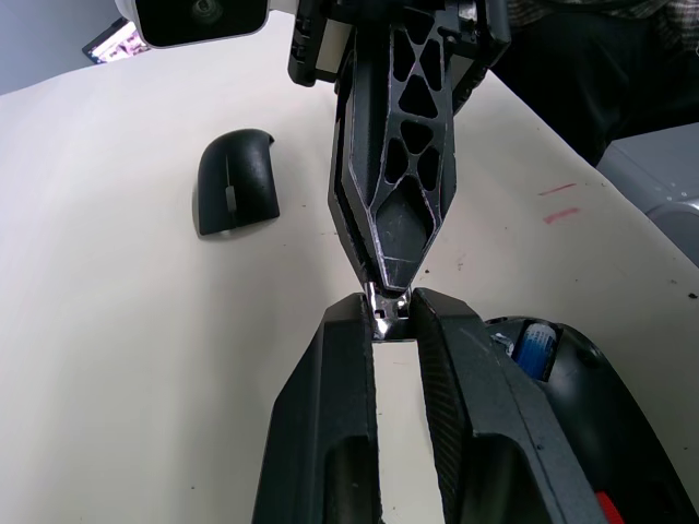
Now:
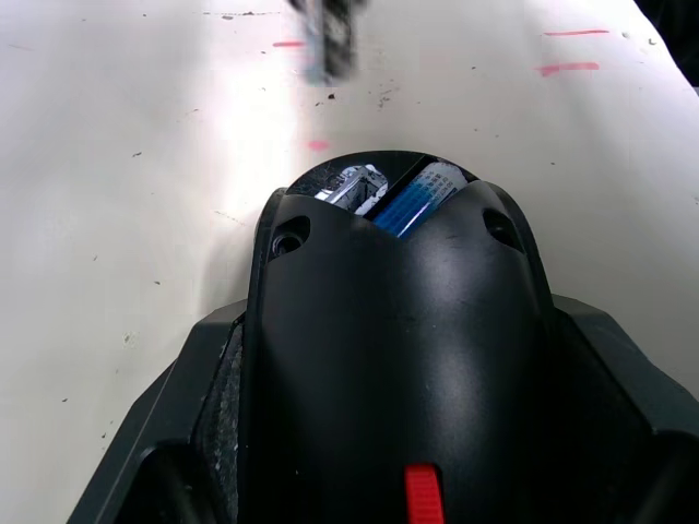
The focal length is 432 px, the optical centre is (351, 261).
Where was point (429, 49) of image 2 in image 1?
[470, 224]
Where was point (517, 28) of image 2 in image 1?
[518, 196]
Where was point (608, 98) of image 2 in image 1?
[592, 230]
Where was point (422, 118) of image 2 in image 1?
[483, 272]
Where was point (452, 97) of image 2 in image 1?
[496, 254]
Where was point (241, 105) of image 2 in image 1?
hidden
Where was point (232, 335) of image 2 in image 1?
on the gripper
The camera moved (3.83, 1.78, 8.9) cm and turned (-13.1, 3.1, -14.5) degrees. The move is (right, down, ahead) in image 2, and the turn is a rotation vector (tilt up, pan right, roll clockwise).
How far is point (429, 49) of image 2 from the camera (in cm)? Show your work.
In image 1: (470, 224)
Lens distortion: small
Corrected for the turn = (470, 224) rotated by (13.1, -3.1, 14.5) degrees = (468, 153)
Parallax in y = 153 - 49 = 104 px
Pixels from centre = 153 - 261 = -108 px
Depth = (focal length × move down - pixels from centre × move ahead) / parallax = (432 × 1.78 - (-108) × 8.9) / 104 = (768.96 - (-961.2)) / 104 = 1730.16 / 104 = 16.6 cm
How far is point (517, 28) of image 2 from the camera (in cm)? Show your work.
In image 1: (518, 196)
Lens distortion: small
Corrected for the turn = (518, 196) rotated by (13.1, -3.1, 14.5) degrees = (523, 137)
Parallax in y = 137 - 28 = 109 px
Pixels from centre = 137 - 261 = -124 px
Depth = (focal length × move down - pixels from centre × move ahead) / parallax = (432 × 1.78 - (-124) × 8.9) / 109 = (768.96 - (-1103.6)) / 109 = 1872.56 / 109 = 17.2 cm
